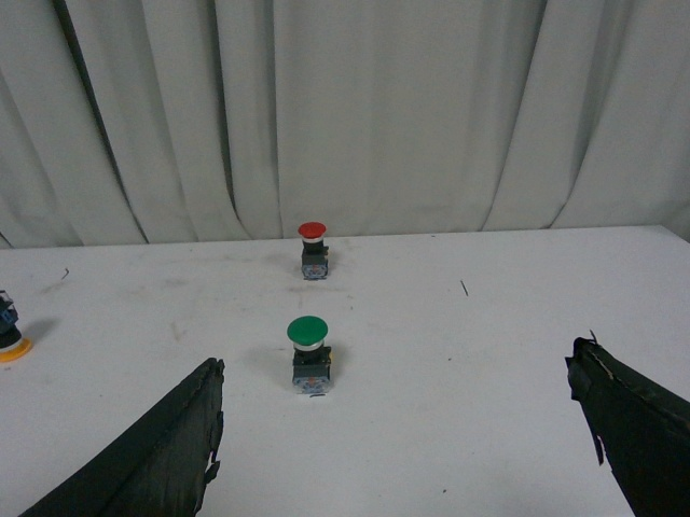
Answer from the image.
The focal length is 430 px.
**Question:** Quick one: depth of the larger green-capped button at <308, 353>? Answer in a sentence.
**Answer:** It's about 0.397 meters away.

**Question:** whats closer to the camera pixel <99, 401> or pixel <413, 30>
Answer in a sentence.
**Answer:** Pixel <99, 401> is nearer.

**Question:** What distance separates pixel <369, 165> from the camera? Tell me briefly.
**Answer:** Maybe 0.632 meters.

